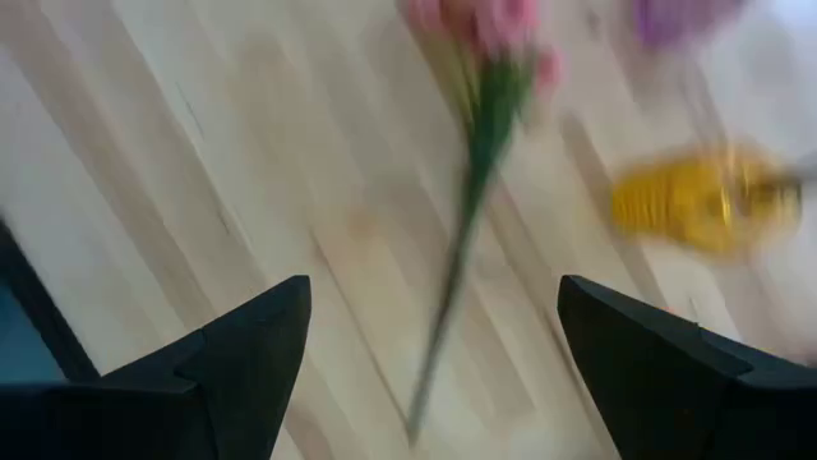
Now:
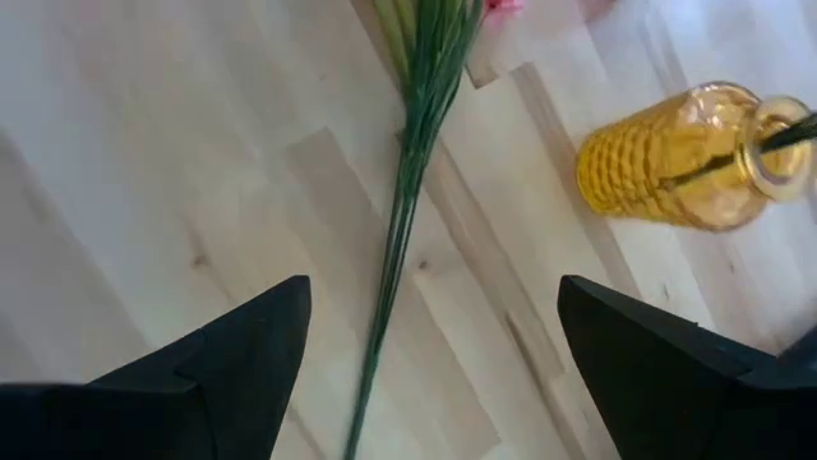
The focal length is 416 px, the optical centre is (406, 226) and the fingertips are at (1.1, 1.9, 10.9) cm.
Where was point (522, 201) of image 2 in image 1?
[564, 226]
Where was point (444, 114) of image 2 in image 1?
[502, 158]
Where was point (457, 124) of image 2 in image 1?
[513, 165]
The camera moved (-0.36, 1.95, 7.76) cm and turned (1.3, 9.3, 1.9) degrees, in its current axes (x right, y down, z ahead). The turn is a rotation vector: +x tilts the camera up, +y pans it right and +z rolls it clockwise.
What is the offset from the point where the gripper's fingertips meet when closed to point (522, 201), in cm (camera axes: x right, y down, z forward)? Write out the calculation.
Match in image 1: (564, 226)
Lens distortion: small
With the camera's turn undone = (564, 226) rotated by (-1.3, -9.3, -1.9) degrees = (491, 231)
Shift in x = 491 - 522 = -31 px
Pixels from centre = 491 - 406 = 85 px
Depth = (focal length × move right - pixels from centre × move ahead) / shift = (416 × (-0.36) - 85 × 7.76) / (-31) = (-149.76 - 659.6) / (-31) = -809.36 / (-31) = 26.1 cm
Right of the camera = (x - centre x) × depth / focal length = (522 - 406) × 26.1 / 416 = 7.3 cm
Down from the camera = (y - centre y) × depth / focal length = (201 - 226) × 26.1 / 416 = -1.6 cm
From the fingertips = (right, down, depth) - fingertips = (7.3, -1.6, 26.1) - (1.1, 1.9, 10.9) = (6.2, -3.5, 15.2) cm
Between the fingers? no
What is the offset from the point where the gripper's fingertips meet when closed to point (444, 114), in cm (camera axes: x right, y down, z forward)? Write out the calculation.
Match in image 1: (502, 158)
Lens distortion: small
With the camera's turn undone = (502, 158) rotated by (-1.3, -9.3, -1.9) degrees = (431, 167)
Shift in y = 167 - 114 = 53 px
Pixels from centre = 167 - 226 = -59 px
Depth = (focal length × move down - pixels from centre × move ahead) / shift = (416 × 1.95 - (-59) × 7.76) / 53 = (811.2 - (-457.84)) / 53 = 1269.04 / 53 = 23.9 cm
Right of the camera = (x - centre x) × depth / focal length = (444 - 406) × 23.9 / 416 = 2.2 cm
Down from the camera = (y - centre y) × depth / focal length = (114 - 226) × 23.9 / 416 = -6.4 cm
From the fingertips = (right, down, depth) - fingertips = (2.2, -6.4, 23.9) - (1.1, 1.9, 10.9) = (1.1, -8.3, 13.0) cm
Between the fingers? no
